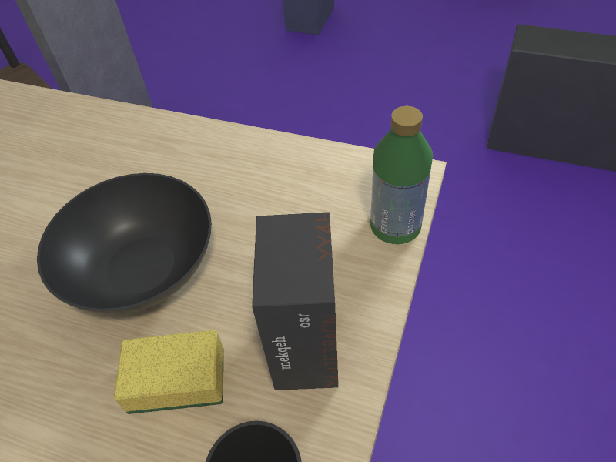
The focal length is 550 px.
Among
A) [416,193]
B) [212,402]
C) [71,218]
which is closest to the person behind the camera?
[212,402]

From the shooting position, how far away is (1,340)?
60.3cm

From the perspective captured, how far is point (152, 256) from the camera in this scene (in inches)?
25.91

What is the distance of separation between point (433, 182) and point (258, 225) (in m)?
0.322

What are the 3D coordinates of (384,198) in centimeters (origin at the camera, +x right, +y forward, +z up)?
(8.3, 59.8, 3.6)

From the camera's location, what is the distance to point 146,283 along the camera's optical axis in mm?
634

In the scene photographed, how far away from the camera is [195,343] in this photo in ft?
1.779

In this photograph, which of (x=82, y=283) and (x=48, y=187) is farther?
(x=48, y=187)

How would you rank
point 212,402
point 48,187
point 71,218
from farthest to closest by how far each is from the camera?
point 48,187, point 71,218, point 212,402

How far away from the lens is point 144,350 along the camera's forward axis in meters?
0.541

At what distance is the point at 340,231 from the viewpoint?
669 millimetres

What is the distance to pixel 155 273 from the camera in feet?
2.106

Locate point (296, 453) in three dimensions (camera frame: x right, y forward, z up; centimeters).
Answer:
(-0.8, 40.6, -16.4)

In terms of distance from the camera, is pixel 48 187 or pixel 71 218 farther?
pixel 48 187

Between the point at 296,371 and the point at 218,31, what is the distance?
235.3cm

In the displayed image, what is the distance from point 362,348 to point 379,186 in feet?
0.565

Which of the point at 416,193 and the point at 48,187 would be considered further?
the point at 48,187

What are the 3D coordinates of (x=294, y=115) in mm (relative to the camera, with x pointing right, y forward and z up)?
(-53, 2170, 454)

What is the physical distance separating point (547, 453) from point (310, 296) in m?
1.188

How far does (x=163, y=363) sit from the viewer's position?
0.531m

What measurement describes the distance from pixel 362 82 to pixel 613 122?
0.953 meters

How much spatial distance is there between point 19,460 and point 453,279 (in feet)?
4.406

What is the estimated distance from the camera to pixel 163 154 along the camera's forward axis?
773 mm
